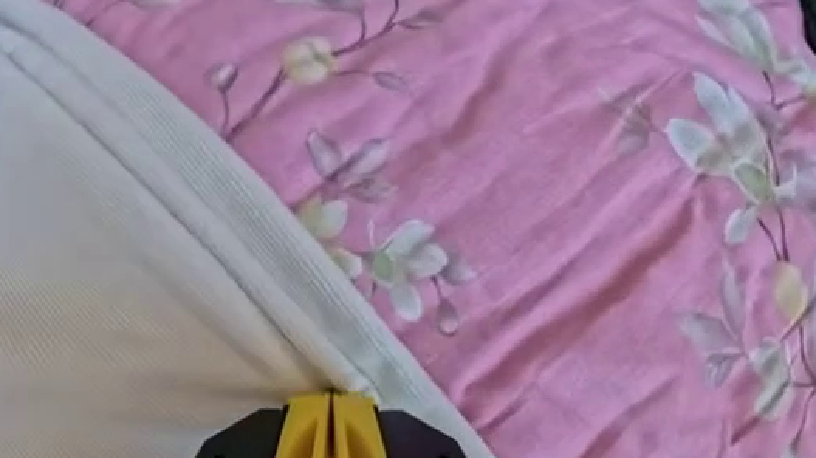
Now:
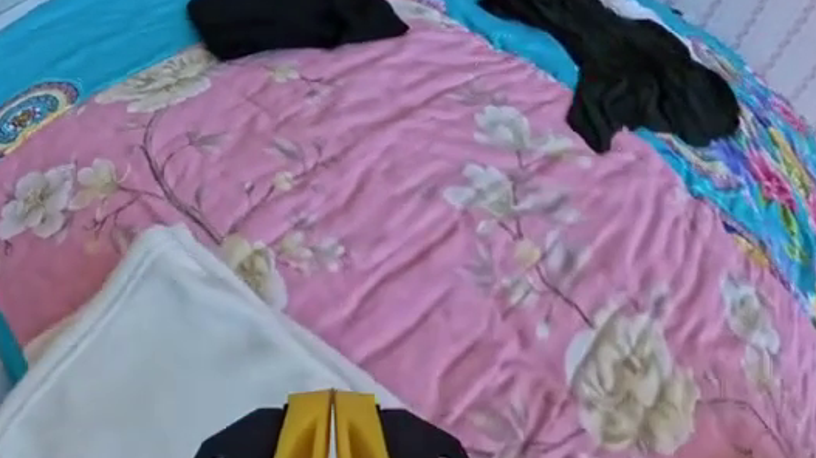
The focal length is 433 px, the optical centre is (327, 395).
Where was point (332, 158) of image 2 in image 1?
[426, 13]
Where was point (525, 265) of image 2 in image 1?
[787, 322]
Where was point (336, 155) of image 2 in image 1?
[436, 8]
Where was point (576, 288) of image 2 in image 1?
out of view
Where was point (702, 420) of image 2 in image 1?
out of view
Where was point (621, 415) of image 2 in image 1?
out of view
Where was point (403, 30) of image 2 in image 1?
out of view
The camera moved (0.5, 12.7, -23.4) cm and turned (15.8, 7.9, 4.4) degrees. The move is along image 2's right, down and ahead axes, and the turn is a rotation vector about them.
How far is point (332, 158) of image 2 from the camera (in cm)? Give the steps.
In image 1: (426, 13)
Lens distortion: too large to triangulate
Depth ≈ 43.7 cm
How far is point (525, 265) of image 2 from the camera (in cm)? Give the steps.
In image 1: (787, 322)
Lens distortion: too large to triangulate
Depth ≈ 41.6 cm
